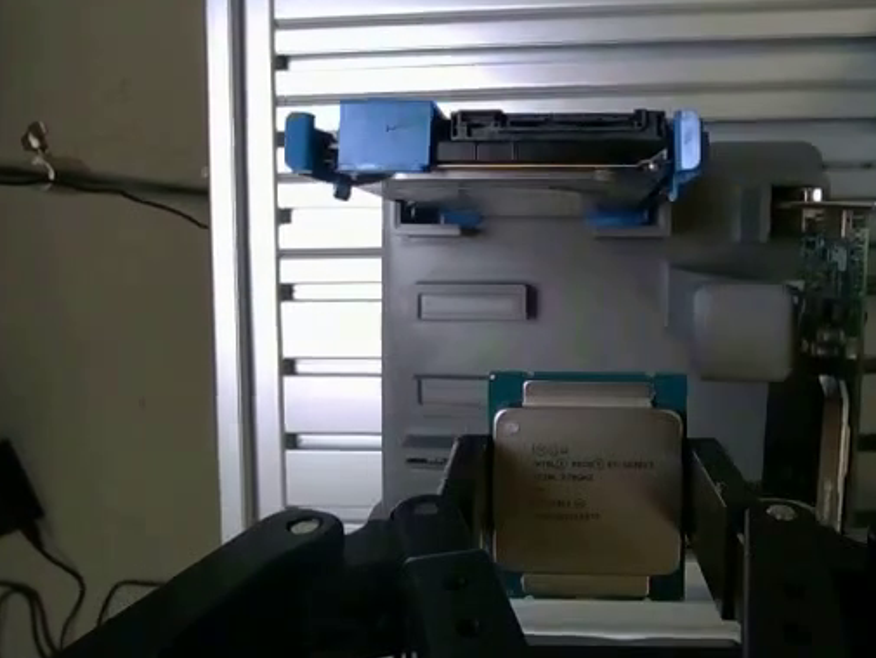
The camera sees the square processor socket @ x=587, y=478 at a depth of fourteen centimetres.
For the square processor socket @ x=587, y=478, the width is four centimetres.
